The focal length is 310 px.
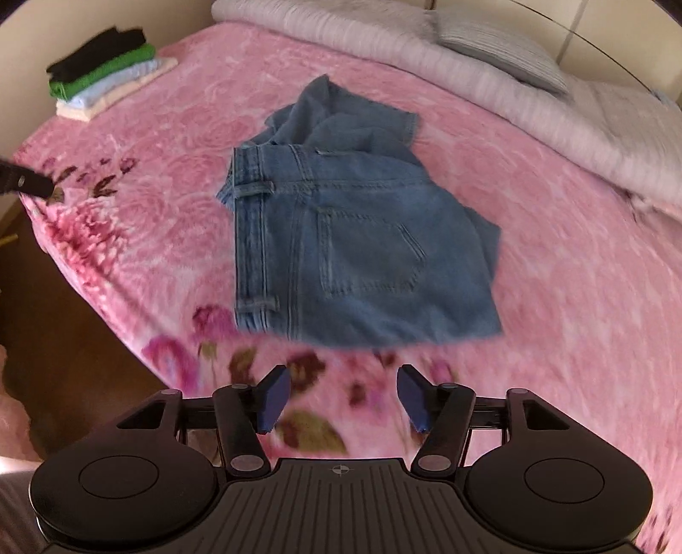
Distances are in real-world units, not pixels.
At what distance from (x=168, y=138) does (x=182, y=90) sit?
0.222 m

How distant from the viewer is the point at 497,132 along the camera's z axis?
24.40 inches

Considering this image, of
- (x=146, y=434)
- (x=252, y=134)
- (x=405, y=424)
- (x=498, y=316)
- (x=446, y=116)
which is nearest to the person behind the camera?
(x=146, y=434)

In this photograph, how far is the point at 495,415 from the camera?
79mm

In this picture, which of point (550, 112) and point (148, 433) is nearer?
point (148, 433)

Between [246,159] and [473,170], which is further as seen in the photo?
[473,170]

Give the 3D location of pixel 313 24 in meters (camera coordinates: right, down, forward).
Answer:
(-0.074, -0.832, 0.716)

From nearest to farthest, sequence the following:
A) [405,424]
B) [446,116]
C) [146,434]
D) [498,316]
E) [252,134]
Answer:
[146,434], [405,424], [498,316], [252,134], [446,116]

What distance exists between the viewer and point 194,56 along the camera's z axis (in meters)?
0.699

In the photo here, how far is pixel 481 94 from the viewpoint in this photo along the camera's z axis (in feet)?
2.105

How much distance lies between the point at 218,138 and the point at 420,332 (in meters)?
0.471

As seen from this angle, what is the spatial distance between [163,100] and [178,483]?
821 millimetres

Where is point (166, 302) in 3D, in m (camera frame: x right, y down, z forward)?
(-0.216, 0.007, 0.364)

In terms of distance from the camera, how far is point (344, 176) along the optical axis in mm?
378

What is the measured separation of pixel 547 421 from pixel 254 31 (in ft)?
4.096

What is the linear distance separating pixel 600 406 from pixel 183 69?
1220mm

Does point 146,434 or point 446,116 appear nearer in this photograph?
point 146,434

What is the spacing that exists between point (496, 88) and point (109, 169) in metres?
0.892

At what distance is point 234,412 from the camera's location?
0.257 feet

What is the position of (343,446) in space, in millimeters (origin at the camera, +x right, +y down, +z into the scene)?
(7, 159, 314)

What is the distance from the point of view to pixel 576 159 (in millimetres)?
599

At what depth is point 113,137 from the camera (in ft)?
1.693

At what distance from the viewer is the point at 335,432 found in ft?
1.046
